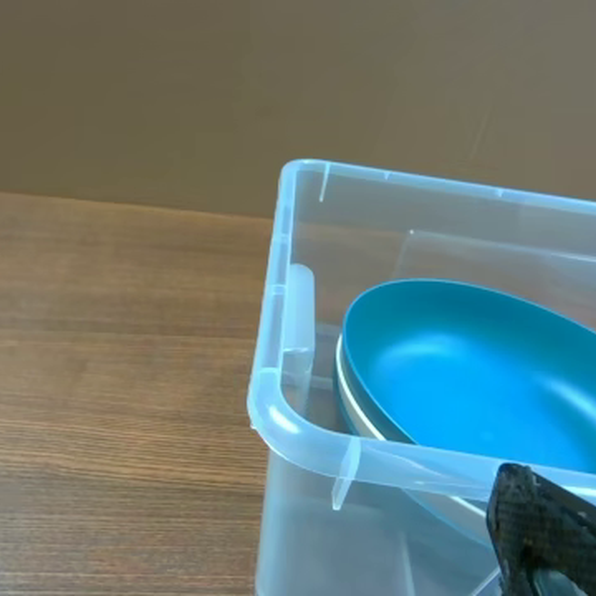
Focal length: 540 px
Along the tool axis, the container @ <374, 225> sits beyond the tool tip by 29.9 cm.
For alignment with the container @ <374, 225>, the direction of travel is right.
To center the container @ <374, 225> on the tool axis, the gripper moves 10.1 cm right and 5.0 cm down.
